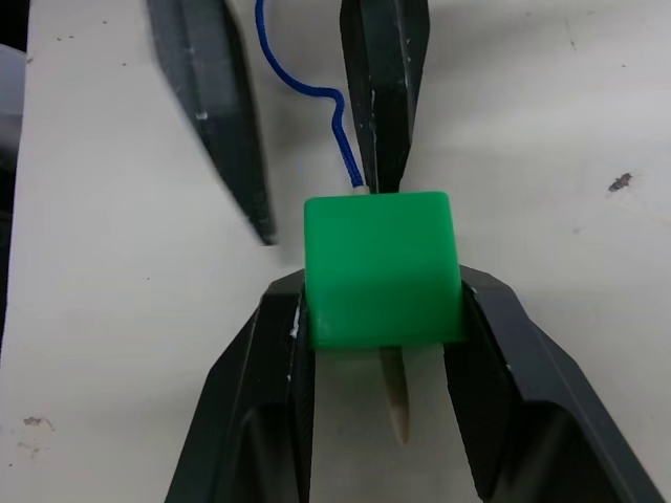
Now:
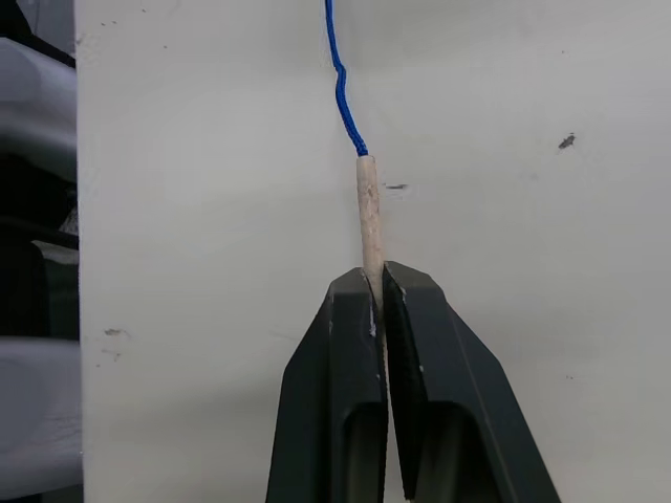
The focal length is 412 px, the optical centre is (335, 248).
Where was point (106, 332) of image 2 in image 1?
[25, 421]
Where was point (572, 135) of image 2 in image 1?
[628, 174]
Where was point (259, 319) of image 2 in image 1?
hidden
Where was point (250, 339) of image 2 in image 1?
hidden
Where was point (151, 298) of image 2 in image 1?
[81, 378]
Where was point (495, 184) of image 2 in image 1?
[518, 240]
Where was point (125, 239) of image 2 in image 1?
[58, 302]
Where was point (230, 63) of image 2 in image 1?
hidden
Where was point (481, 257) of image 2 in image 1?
hidden
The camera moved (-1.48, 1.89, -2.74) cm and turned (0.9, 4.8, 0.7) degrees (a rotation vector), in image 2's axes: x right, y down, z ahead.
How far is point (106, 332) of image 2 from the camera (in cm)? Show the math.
In image 1: (25, 421)
Lens distortion: small
Without the rotation = (25, 421) rotated by (-0.9, -4.8, -0.7) degrees = (-33, 446)
Disparity in x = -33 - 106 = -139 px
Pixels from centre = -33 - 335 = -368 px
Depth = (focal length * move right - pixels from centre * move ahead) / disparity = (412 * (-1.48) - (-368) * (-2.74)) / (-139) = (-609.76 - 1008.32) / (-139) = -1618.08 / (-139) = 11.6 cm
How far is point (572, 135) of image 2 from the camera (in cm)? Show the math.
In image 1: (628, 174)
Lens distortion: small
Without the rotation = (628, 174) rotated by (-0.9, -4.8, -0.7) degrees = (577, 181)
Disparity in y = 181 - 135 = 46 px
Pixels from centre = 181 - 248 = -67 px
Depth = (focal length * move down - pixels from centre * move ahead) / disparity = (412 * 1.89 - (-67) * (-2.74)) / 46 = (778.68 - 183.58) / 46 = 595.1 / 46 = 12.9 cm
